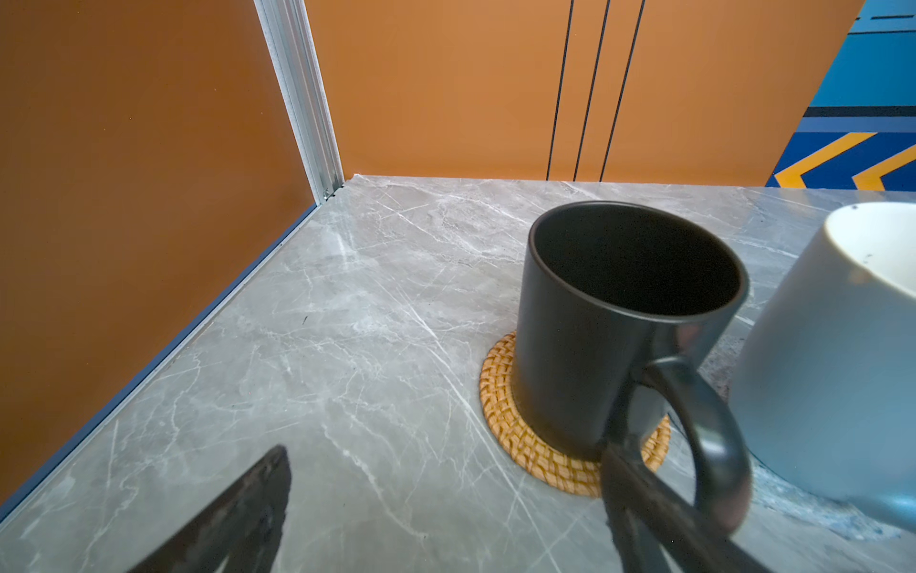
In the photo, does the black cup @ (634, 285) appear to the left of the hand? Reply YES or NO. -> NO
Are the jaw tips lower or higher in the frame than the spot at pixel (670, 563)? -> higher
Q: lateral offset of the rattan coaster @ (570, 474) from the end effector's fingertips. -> right by 2.5 in
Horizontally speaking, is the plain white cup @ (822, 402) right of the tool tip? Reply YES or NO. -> YES
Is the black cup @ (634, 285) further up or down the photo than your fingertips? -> up
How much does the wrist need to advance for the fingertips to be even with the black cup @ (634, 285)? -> 3.6 in
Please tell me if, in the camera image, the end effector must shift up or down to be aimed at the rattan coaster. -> down
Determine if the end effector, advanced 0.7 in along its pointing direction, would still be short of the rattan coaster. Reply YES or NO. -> YES
